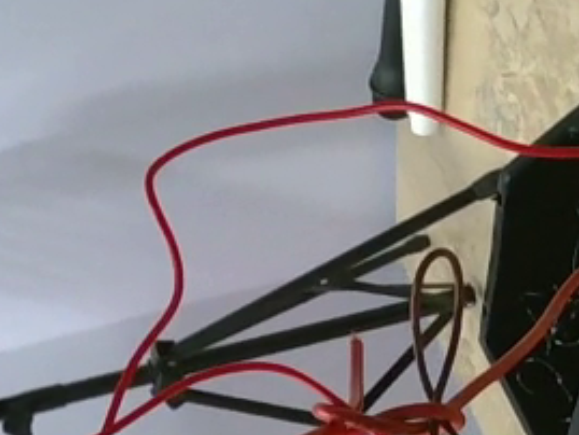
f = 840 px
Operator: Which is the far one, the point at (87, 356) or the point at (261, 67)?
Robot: the point at (87, 356)
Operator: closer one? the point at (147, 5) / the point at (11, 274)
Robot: the point at (147, 5)
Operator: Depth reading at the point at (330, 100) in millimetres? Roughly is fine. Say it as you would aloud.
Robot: nine hundred eighteen millimetres
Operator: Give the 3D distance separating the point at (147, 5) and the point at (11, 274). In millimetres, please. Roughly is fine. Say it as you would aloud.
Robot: three hundred seventy-five millimetres
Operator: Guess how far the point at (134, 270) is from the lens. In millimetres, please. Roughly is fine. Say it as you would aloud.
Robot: one thousand twenty-seven millimetres
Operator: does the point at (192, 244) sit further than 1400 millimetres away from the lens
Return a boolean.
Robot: false
